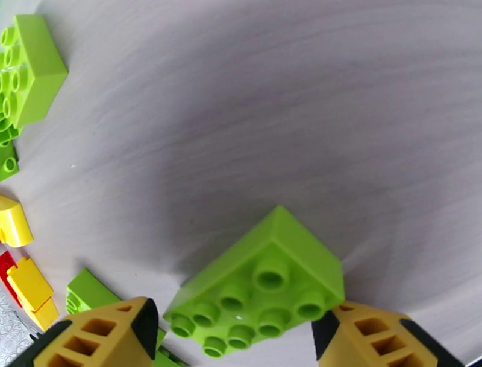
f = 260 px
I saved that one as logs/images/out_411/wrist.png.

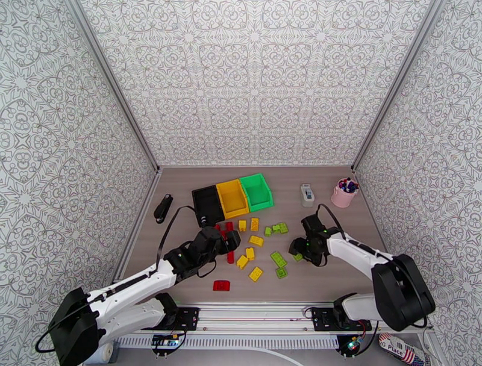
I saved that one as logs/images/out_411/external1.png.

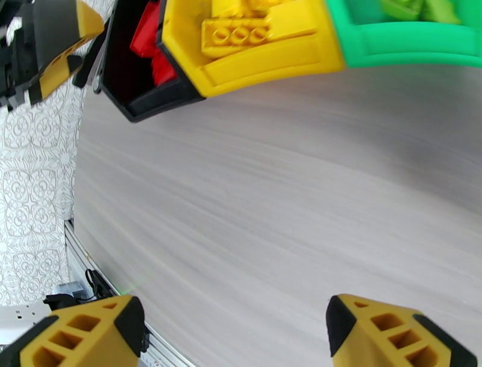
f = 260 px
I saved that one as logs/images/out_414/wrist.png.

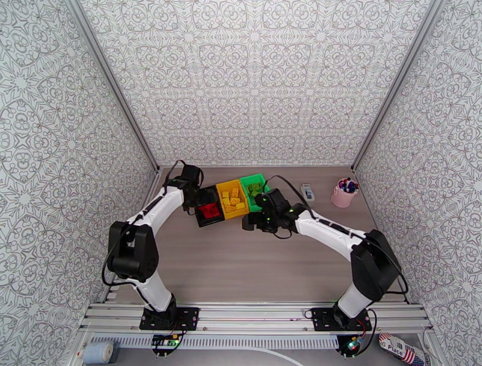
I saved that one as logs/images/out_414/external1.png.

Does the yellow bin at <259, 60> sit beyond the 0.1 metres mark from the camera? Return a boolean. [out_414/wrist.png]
True

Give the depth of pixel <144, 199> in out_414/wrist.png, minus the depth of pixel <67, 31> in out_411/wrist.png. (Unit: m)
0.247

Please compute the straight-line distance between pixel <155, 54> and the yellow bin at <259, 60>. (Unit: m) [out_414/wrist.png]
0.159

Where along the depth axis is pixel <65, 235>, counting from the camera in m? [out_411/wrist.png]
0.117

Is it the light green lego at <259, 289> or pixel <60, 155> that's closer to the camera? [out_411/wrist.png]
light green lego at <259, 289>

